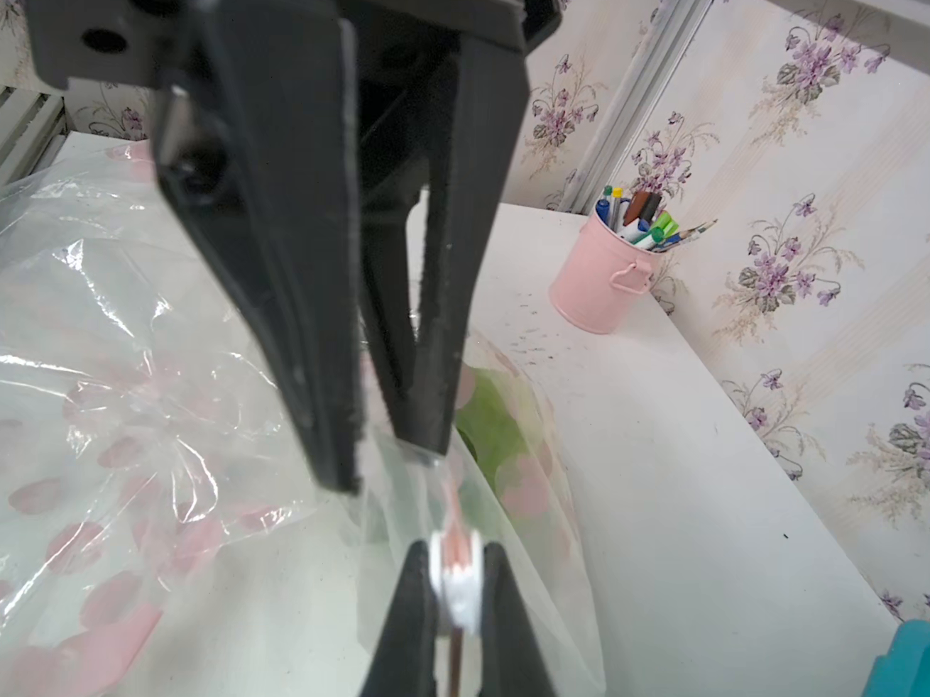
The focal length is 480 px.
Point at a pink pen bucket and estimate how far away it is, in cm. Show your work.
Pixel: (604, 276)
Edges: (578, 327), (624, 241)
Size in the image = √((624 − 578)² + (327 − 241)²) = 98 px
Physical size ≈ 10.9 cm
Depth = focal length × physical size ÷ size in the image = 480 × 10.9 ÷ 98 = 53.4 cm
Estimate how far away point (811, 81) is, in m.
0.536
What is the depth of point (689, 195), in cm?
66.5
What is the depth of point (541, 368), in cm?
48.8
